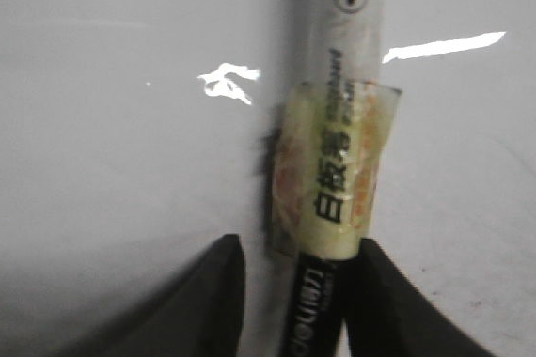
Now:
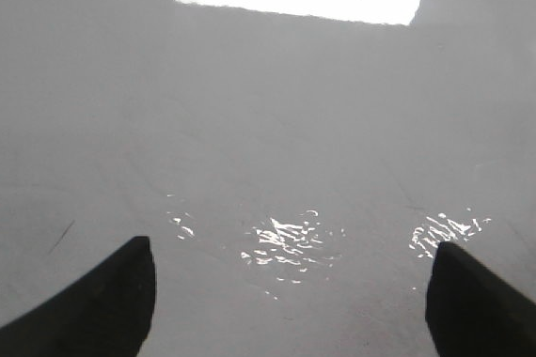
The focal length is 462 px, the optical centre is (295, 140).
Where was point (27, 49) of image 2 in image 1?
out of view
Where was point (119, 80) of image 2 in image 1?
out of view
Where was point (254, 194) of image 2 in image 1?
out of view
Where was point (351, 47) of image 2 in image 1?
out of view
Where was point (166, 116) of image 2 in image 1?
out of view
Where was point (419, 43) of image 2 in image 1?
out of view
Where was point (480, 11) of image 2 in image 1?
out of view
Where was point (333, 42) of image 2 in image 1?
out of view
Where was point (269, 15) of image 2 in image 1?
out of view
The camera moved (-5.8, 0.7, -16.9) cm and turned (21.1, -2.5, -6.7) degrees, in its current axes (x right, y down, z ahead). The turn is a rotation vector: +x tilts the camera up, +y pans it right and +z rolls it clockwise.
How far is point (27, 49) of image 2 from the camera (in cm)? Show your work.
Same point in image 1: out of view, so can't triangulate
Depth by eye ≈ 22.9 cm
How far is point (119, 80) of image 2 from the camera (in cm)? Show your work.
Same point in image 1: out of view, so can't triangulate
Depth by eye ≈ 24.0 cm
